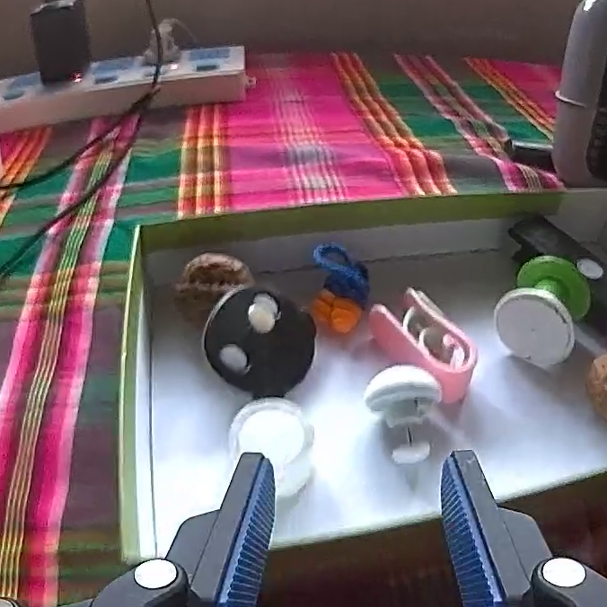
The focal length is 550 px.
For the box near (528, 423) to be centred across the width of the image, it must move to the left.
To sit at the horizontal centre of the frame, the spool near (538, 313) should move left.
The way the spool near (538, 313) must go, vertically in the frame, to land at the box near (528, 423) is down.
